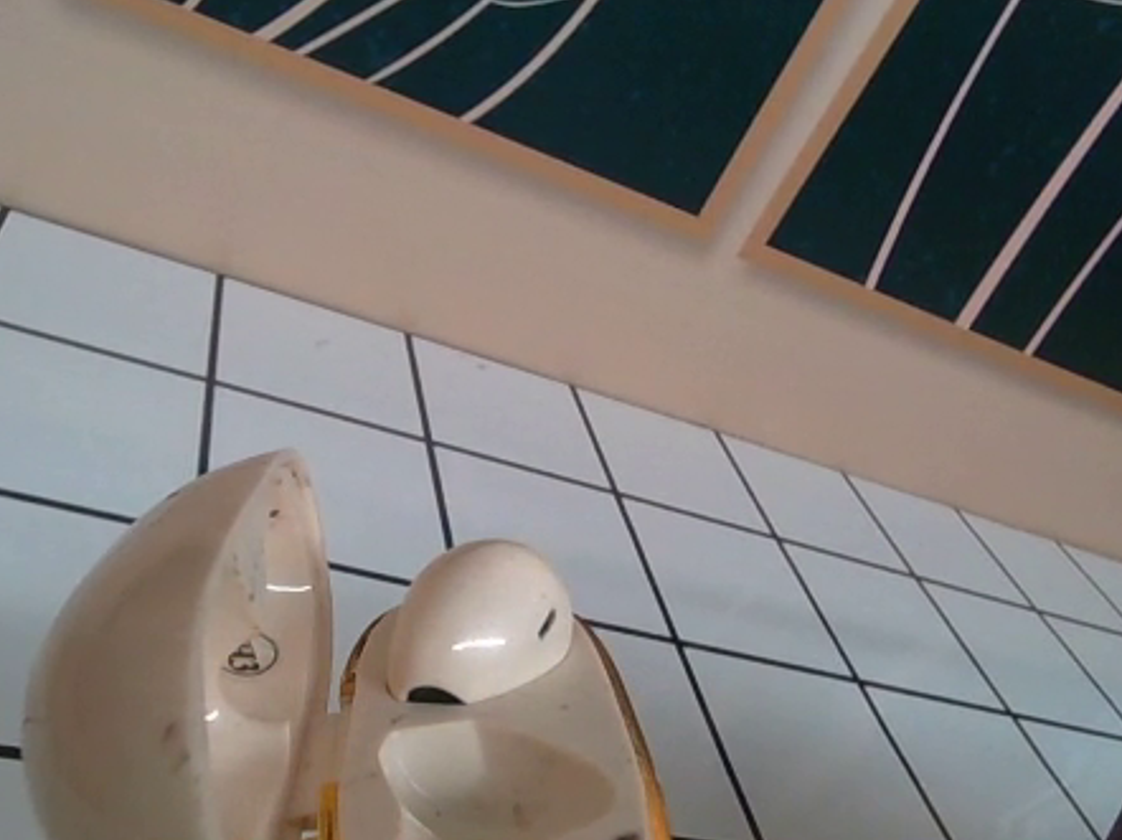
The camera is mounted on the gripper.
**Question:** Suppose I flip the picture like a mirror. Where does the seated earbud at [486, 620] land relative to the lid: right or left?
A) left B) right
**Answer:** A)

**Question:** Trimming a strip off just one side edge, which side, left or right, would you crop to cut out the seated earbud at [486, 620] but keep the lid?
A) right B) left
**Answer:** A)

